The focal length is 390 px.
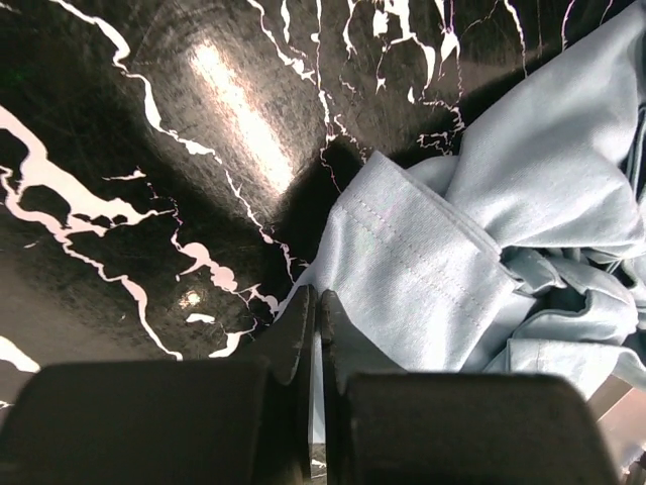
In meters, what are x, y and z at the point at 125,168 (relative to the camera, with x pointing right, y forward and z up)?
(-0.062, 0.121, 0.024)

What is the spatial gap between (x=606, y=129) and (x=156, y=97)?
19.1 cm

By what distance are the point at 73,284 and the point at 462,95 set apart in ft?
0.551

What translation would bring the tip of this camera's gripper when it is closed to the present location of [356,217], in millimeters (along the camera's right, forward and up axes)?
(14, -5, 30)

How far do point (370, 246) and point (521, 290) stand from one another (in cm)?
12.0

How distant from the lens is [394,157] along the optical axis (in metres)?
0.167

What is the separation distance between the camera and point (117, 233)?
12.9 cm

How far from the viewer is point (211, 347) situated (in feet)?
0.549

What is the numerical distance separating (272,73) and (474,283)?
0.111 metres

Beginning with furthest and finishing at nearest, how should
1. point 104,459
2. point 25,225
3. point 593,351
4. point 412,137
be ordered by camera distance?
point 593,351, point 412,137, point 25,225, point 104,459

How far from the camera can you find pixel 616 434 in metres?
0.565

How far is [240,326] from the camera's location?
0.169 m

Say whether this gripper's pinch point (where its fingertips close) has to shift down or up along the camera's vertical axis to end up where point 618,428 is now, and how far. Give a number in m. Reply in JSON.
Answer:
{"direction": "down", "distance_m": 0.242}

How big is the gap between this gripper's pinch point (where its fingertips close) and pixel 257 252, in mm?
31

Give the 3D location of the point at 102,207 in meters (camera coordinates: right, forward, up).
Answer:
(-0.070, 0.123, 0.012)

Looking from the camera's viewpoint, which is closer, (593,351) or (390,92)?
(390,92)

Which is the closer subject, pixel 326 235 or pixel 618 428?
pixel 326 235

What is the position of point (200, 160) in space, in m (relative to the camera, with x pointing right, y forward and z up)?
(-0.041, 0.131, 0.029)

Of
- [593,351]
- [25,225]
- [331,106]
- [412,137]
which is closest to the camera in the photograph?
[25,225]

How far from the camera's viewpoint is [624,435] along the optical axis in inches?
23.32

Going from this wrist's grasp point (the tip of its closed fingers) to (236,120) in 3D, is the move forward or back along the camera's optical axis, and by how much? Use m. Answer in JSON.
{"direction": "back", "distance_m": 0.019}

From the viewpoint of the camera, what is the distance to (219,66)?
12.1 centimetres

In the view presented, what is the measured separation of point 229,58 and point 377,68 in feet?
0.181

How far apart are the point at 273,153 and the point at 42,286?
0.287 ft

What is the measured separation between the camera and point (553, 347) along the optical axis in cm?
22.6

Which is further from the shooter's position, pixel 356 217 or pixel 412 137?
pixel 412 137

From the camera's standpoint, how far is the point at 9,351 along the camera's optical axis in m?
0.129
